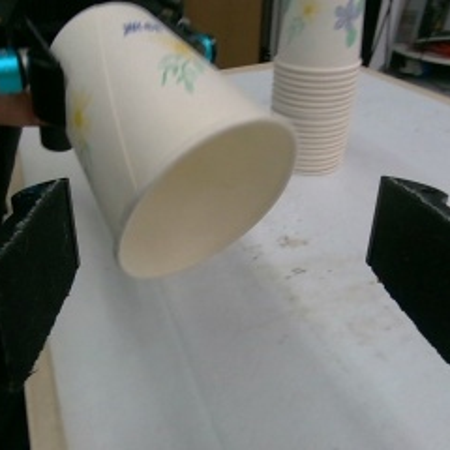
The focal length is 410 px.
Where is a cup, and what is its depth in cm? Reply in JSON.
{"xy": [186, 150], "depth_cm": 10.7}
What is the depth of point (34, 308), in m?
0.083
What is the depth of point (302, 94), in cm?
33.9
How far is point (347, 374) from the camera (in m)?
0.211
